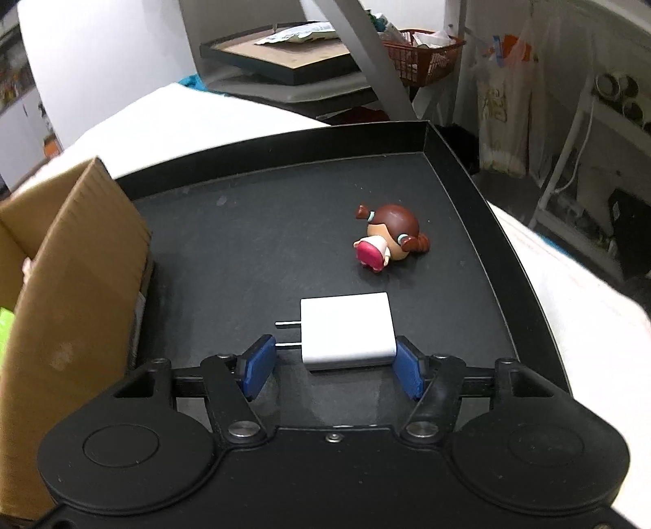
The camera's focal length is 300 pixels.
Operator: Work out how far the black tray at pixel <468, 197> is from the camera's viewpoint.
[A] 19.1 cm
[B] 40.5 cm
Robot: A
Operator: Between the point at <267, 31> and the point at <359, 41>, which is nearer the lens?
[A] the point at <359, 41>
[B] the point at <267, 31>
Robot: A
Operator: Which is closer to the camera if you compare the point at <190, 248> and the point at <131, 252>?
[A] the point at <190, 248>
[B] the point at <131, 252>
Robot: B
Operator: Please give distance of the point at <267, 31> from the black tray at pixel <468, 197>.
[A] 37.4 cm
[B] 75.8 cm
[C] 53.2 cm
Robot: B
